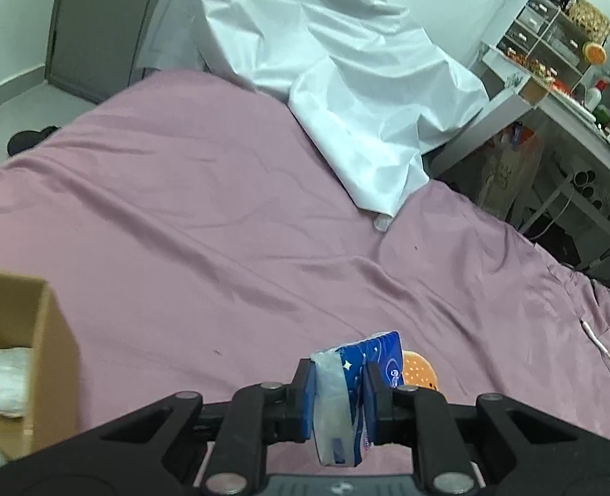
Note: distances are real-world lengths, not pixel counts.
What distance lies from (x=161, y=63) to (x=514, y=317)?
0.785 metres

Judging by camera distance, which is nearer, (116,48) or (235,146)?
(235,146)

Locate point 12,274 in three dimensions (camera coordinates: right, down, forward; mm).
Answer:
(-147, 9, 153)

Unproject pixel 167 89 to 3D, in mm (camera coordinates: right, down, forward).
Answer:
(-197, -225, 496)

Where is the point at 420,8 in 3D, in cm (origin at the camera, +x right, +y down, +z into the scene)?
(27.9, -63.0, 83.8)

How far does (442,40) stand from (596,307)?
0.749 metres

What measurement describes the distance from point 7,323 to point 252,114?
0.425m

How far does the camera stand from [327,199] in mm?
451

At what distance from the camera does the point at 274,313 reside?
0.311 meters

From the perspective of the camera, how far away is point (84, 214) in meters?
0.306

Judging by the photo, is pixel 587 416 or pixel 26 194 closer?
pixel 26 194

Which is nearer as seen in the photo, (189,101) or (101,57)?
(189,101)

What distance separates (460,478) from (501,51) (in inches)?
36.03

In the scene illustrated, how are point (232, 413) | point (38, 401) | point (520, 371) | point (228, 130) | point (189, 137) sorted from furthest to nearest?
point (228, 130) > point (189, 137) > point (520, 371) > point (38, 401) > point (232, 413)

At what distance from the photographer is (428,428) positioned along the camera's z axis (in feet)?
0.248

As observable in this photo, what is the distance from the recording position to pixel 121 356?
241 mm

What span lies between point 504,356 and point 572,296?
29.8cm

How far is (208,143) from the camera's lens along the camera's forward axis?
441 millimetres

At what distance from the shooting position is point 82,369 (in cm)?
22.4

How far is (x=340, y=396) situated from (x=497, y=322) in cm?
34.2

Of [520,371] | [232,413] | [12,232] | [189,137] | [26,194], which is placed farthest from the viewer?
[189,137]

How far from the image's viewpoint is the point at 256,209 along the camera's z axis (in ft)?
1.295

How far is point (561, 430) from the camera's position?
2.56 inches
